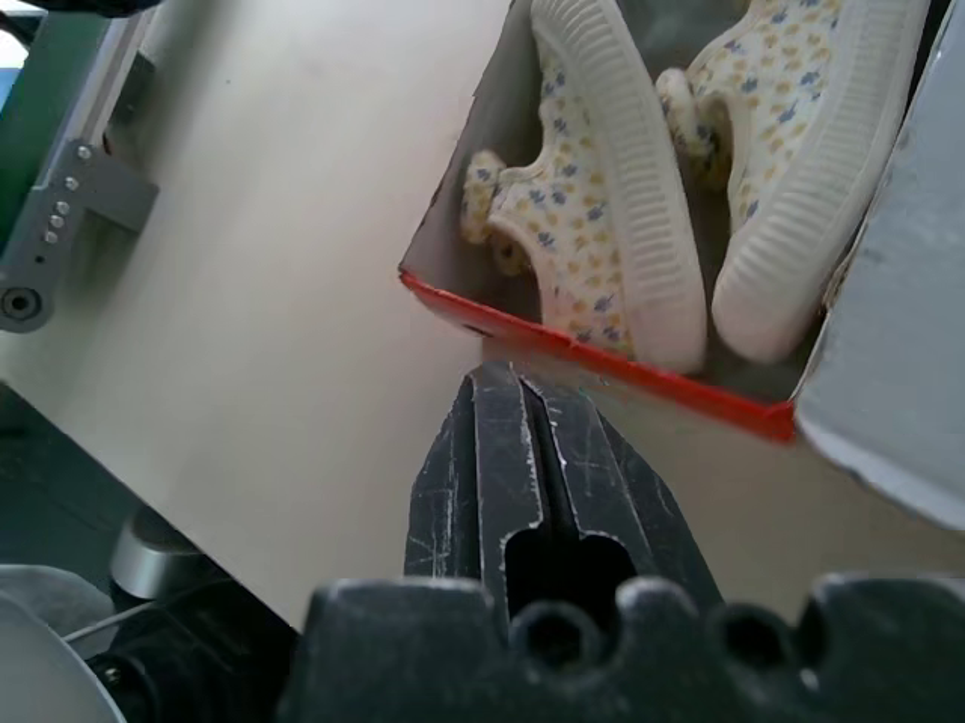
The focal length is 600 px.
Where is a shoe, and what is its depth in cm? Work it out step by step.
Pixel: (597, 219)
Opposite edges: (463, 215), (677, 173)
Span in pixels = √((677 - 463)² + (215 - 173)²) = 218 px
True span ≈ 8.4 cm
Distance from the camera = focal length · true span / span in pixels = 600 · 8.4 / 218 = 23.1 cm
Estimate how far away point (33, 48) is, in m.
0.390
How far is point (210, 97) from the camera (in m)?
0.409
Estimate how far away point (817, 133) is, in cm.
18.2
